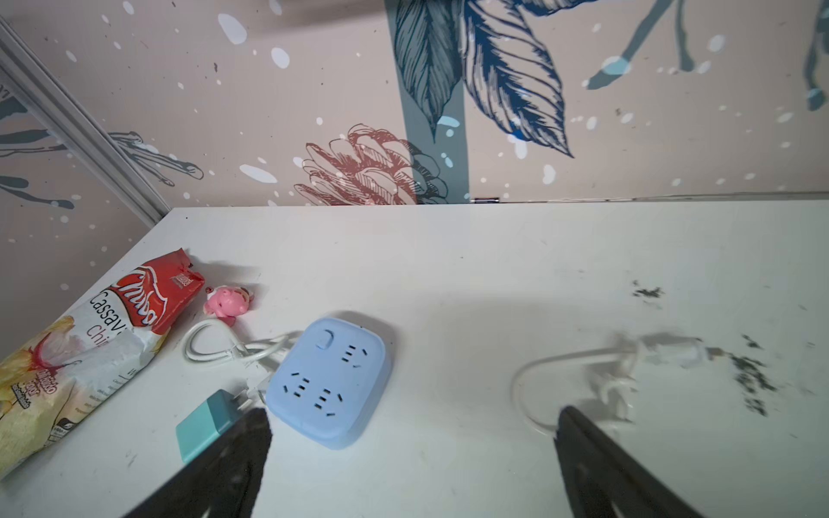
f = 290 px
To centre the pink toy in view, should the wrist camera pan right or left?
left
If the robot shifts sideways to the camera's left, does it go away from or toward the pink toy?
toward
Is the pixel column number of the teal plug lower than that of the image's centre column?
yes
